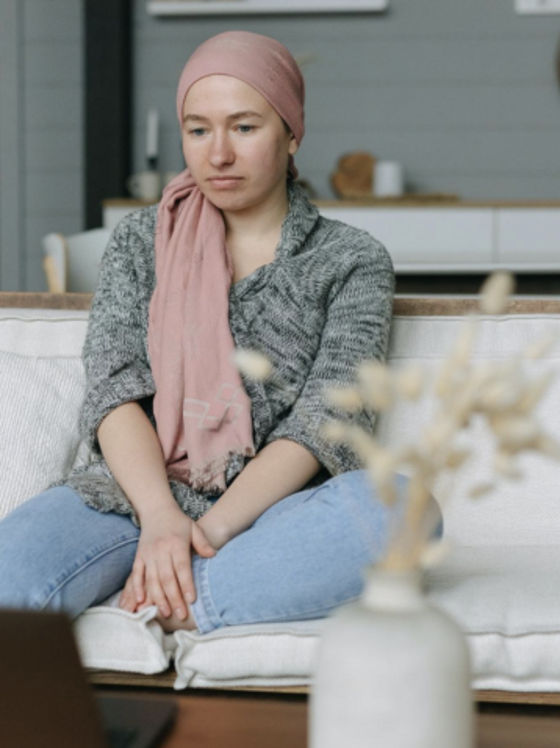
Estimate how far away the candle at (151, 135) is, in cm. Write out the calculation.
Edges: (152, 107), (152, 158)
Real size ≈ 22.3 cm
Size in the image = 158 - 107 = 51 px
Focal length ≈ 1190 px
Distance = focal length × real size / size in the image = 1190 × 22.3 / 51 = 520.3 cm
